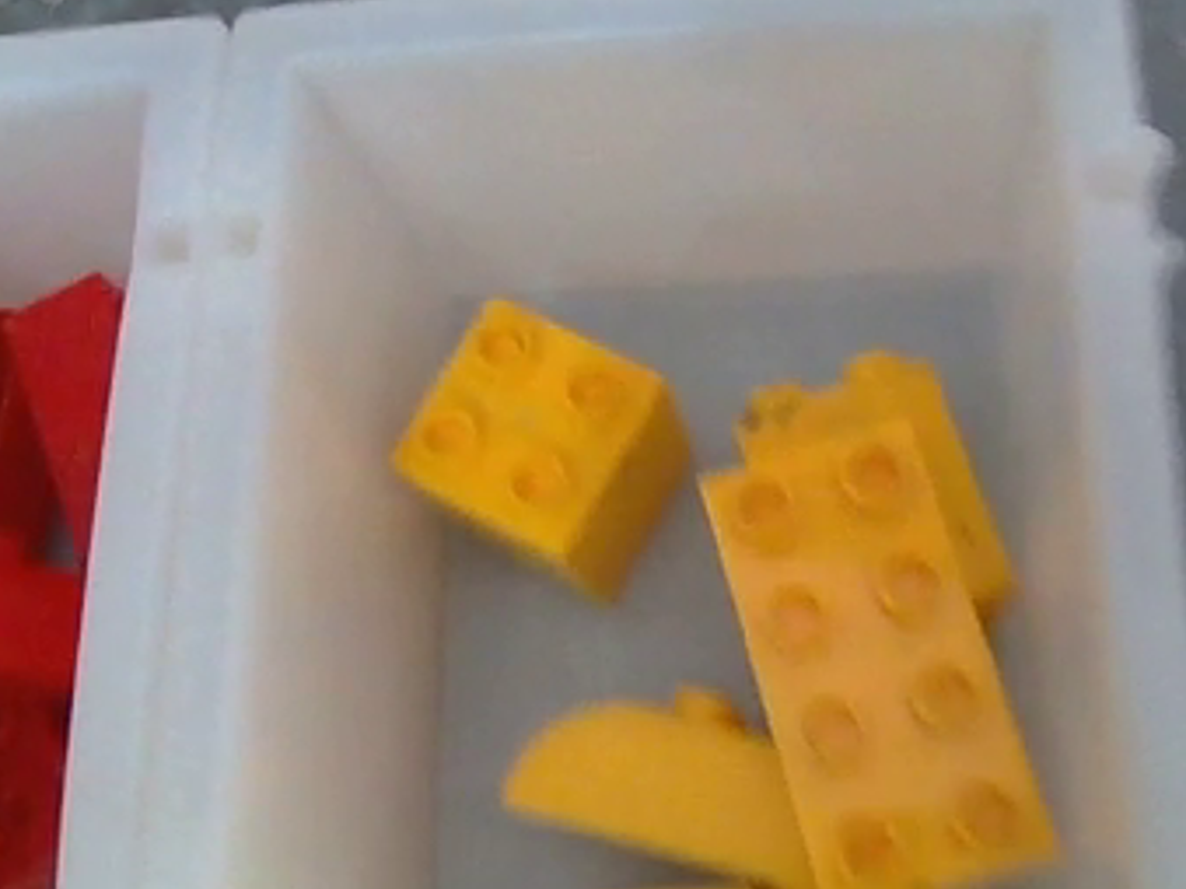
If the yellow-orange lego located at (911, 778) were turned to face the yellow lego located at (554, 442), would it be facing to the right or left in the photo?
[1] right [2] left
2
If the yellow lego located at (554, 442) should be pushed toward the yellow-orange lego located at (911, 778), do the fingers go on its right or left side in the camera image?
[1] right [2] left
2
